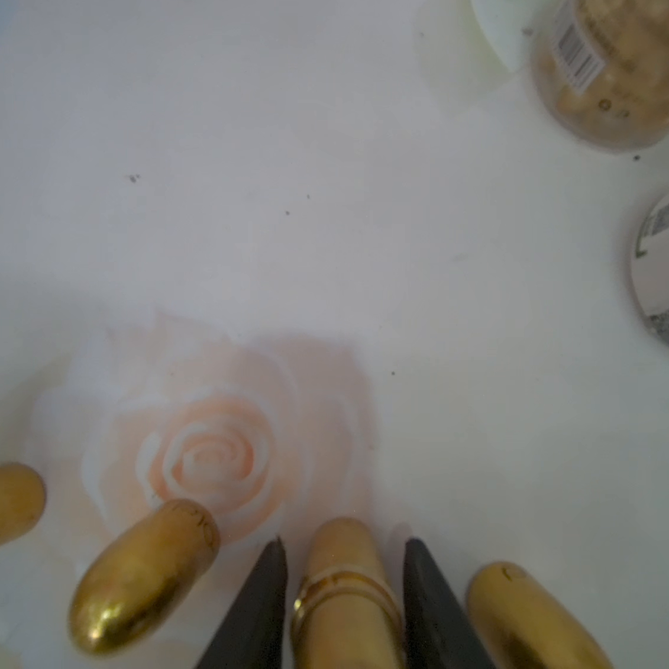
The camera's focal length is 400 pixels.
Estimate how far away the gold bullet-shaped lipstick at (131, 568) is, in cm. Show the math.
Real size: about 1.7 cm
Edge pixels: (107, 545), (174, 609)
Size in the image = sqrt((174 - 107)^2 + (609 - 545)^2) = 93 px
Depth = focal length * real size / size in the image = 400 * 1.7 / 93 = 7.3 cm
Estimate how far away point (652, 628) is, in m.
0.100
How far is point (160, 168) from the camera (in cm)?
11.6
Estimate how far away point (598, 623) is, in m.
0.100
